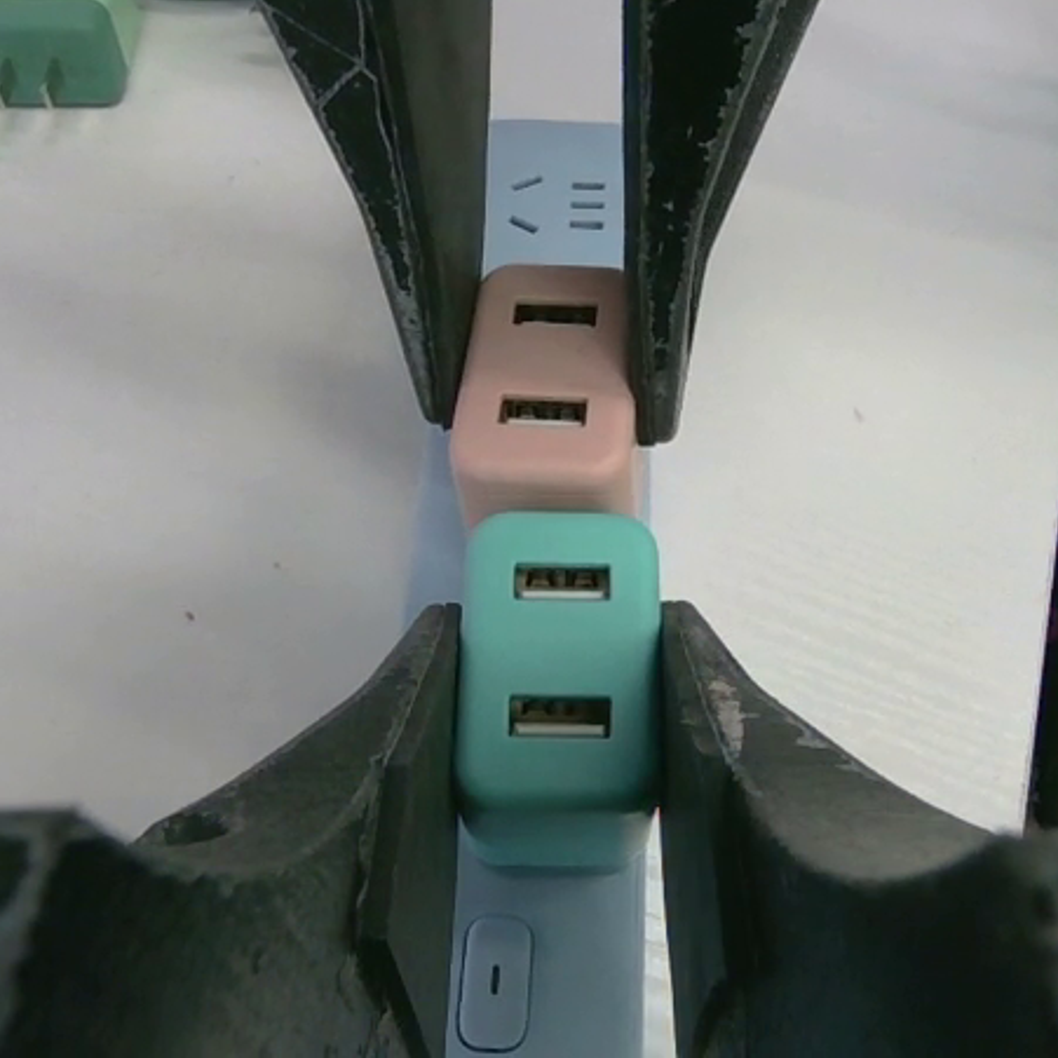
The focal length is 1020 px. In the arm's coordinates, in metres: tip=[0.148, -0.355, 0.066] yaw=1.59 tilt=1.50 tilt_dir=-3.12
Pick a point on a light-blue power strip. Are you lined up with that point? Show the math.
Light-blue power strip: at (545, 927)
Spot straight below the gripper: (565, 625)
Offset right in the image ≈ -0.003 m
Offset up in the image ≈ -0.037 m
Image right, in the arm's axes = (cos(yaw), sin(yaw)) = (cos(1.59), sin(1.59)) = (-0.019, 1.000)
Image up, in the arm's axes = (-sin(yaw), cos(yaw)) = (-1.000, -0.019)
Move = offset right × image right + offset up × image up = -0.003 × (-0.019, 1.000) + (-0.037) × (-1.000, -0.019) = (0.037, -0.002) m
Goal = tip + move = (0.148, -0.355) + (0.037, -0.002) = (0.185, -0.357) m
Distance to move = √(0.037² + (-0.002)²) = 0.037 m
Lined up (within 0.02 m)? 0.037 ≥ 0.02, so no
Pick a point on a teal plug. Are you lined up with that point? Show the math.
Teal plug: at (559, 625)
Spot straight below the gripper: (565, 625)
Offset right in the image ≈ -0.001 m
Offset up in the image ≈ -0.010 m
Image right, in the arm's axes = (cos(yaw), sin(yaw)) = (cos(1.59), sin(1.59)) = (-0.019, 1.000)
Image up, in the arm's axes = (-sin(yaw), cos(yaw)) = (-1.000, -0.019)
Move = offset right × image right + offset up × image up = -0.001 × (-0.019, 1.000) + (-0.010) × (-1.000, -0.019) = (0.010, -0.001) m
Goal = tip + move = (0.148, -0.355) + (0.010, -0.001) = (0.158, -0.356) m
Distance to move = √(0.010² + (-0.001)²) = 0.010 m
Lined up (within 0.02 m)? 0.010 < 0.02, so yes
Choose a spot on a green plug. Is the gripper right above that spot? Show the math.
Green plug: at (48, 12)
Spot straight below the gripper: (565, 625)
Offset right in the image ≈ -0.143 m
Offset up in the image ≈ 0.201 m
Image right, in the arm's axes = (cos(yaw), sin(yaw)) = (cos(1.59), sin(1.59)) = (-0.019, 1.000)
Image up, in the arm's axes = (-sin(yaw), cos(yaw)) = (-1.000, -0.019)
Move = offset right × image right + offset up × image up = -0.143 × (-0.019, 1.000) + 0.201 × (-1.000, -0.019) = (-0.198, -0.147) m
Goal = tip + move = (0.148, -0.355) + (-0.198, -0.147) = (-0.050, -0.502) m
Distance to move = √((-0.198)² + (-0.147)²) = 0.247 m
Lined up (within 0.02 m)? 0.247 ≥ 0.02, so no
